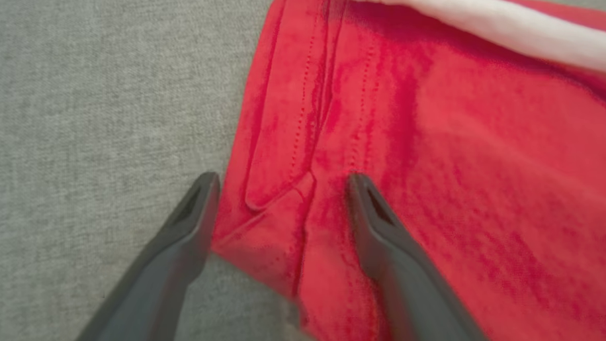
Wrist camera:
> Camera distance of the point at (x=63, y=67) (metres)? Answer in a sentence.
Along the camera's viewing axis, the point at (x=63, y=67) is 0.100m out.
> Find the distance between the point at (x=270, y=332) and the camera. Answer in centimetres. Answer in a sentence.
The z-distance from the camera to the point at (x=270, y=332) is 8.5cm.
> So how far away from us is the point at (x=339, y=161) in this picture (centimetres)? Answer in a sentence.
Seen from the camera, the point at (x=339, y=161) lies at a depth of 10.1cm.
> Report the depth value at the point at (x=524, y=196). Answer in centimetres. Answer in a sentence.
From the lens, the point at (x=524, y=196) is about 10.2cm away.
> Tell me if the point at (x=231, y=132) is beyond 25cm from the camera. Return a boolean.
False
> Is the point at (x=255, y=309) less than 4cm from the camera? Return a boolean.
False
